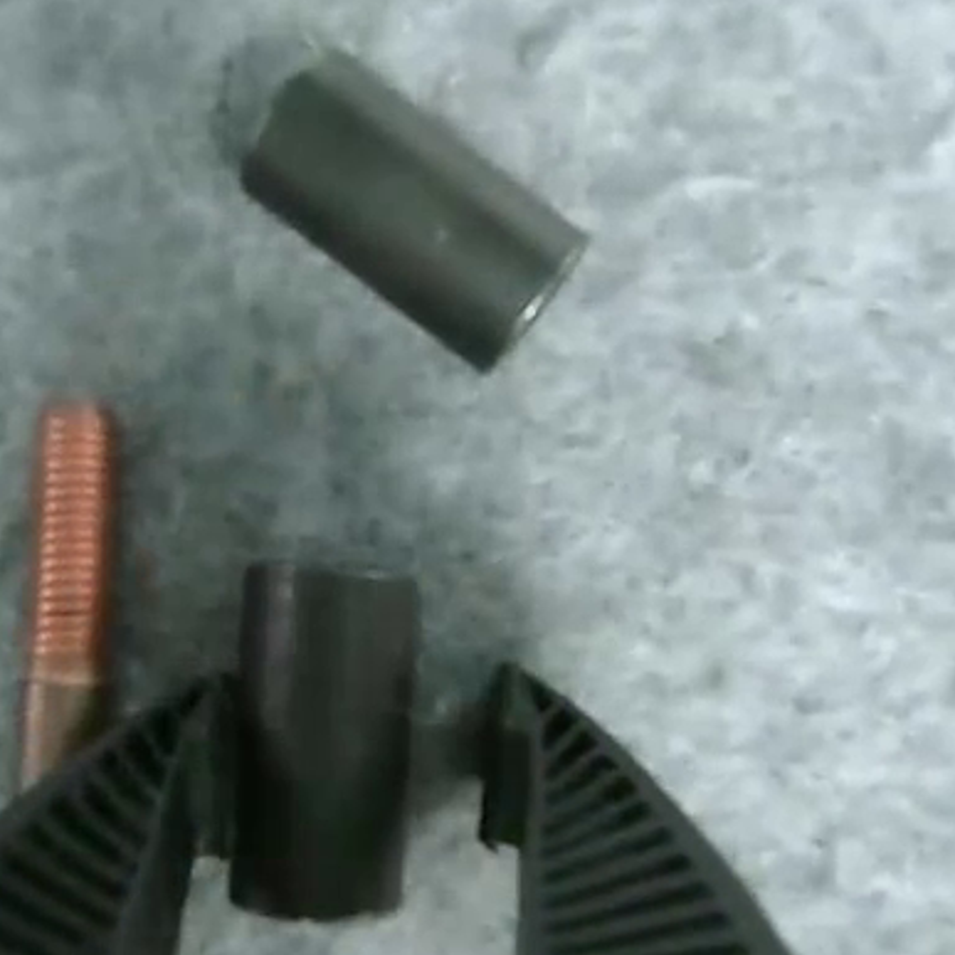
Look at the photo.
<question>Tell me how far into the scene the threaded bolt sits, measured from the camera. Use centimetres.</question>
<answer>11.7 centimetres</answer>
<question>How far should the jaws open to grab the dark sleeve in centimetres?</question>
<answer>1.7 centimetres</answer>
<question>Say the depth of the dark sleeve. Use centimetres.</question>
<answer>10.9 centimetres</answer>
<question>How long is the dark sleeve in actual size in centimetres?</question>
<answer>3.4 centimetres</answer>
